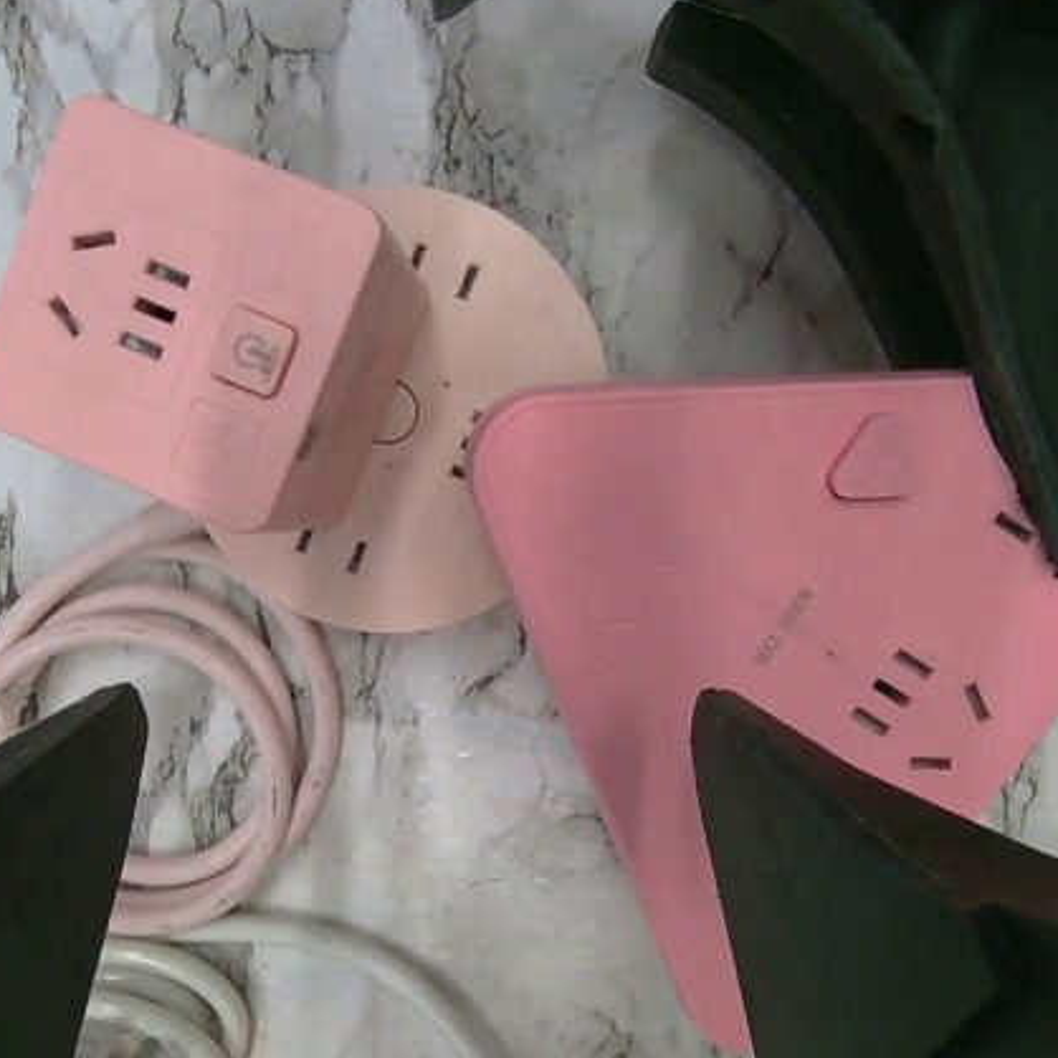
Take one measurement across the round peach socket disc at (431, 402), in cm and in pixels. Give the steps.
True span ~ 9.8 cm
Opposite edges: (335, 622), (511, 221)
Apparent span = sqrt((511 - 335)**2 + (622 - 221)**2) = 438 px
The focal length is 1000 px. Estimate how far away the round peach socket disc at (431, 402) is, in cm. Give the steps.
Distance = focal length * true span / apparent span = 1000 * 9.8 / 438 = 22.4 cm
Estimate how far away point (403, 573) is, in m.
0.23
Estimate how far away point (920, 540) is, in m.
0.17
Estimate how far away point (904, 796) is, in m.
0.10
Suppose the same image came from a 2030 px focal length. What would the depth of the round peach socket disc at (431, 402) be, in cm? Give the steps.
Distance = focal length * true span / apparent span = 2030 * 9.8 / 438 = 45.4 cm
